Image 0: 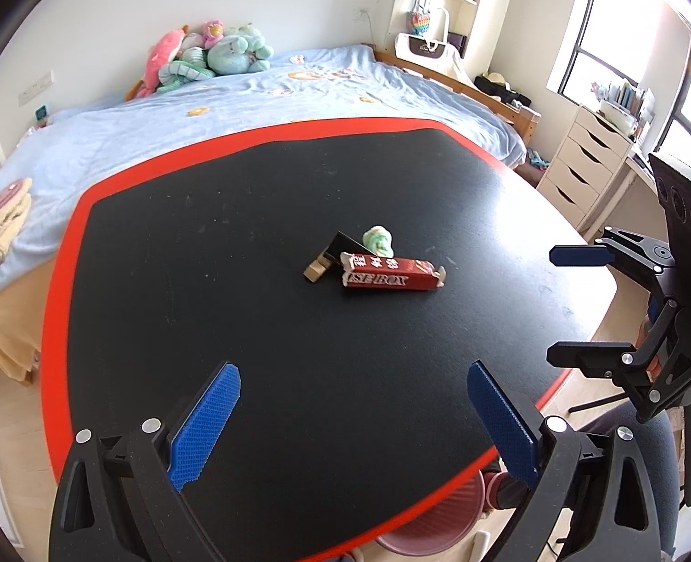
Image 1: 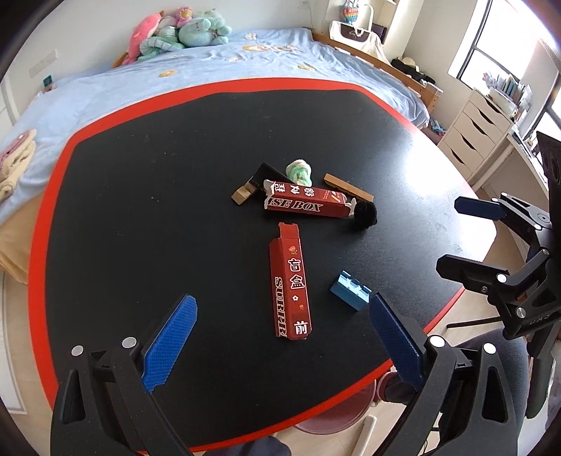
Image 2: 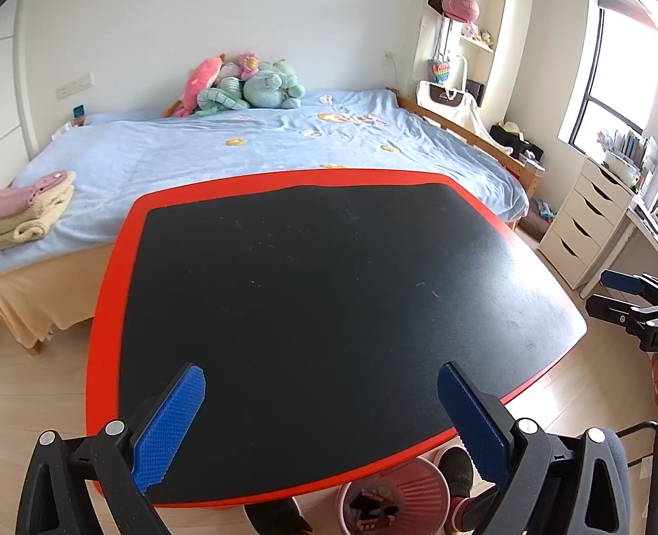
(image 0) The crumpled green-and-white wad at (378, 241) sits 25.1 centimeters from the camera.
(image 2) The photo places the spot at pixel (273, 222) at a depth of 42.6 centimeters.
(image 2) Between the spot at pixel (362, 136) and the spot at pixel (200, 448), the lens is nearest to the spot at pixel (200, 448).
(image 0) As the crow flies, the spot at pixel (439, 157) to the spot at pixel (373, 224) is 22.7 centimeters.
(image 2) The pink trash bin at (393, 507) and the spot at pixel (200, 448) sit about 55.9 centimeters from each other.
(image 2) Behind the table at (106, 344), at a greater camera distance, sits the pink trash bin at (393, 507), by 23.4 centimeters.
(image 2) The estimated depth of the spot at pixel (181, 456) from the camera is 18.1 centimeters.
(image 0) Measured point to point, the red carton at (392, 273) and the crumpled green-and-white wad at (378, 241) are 3.8 centimeters apart.
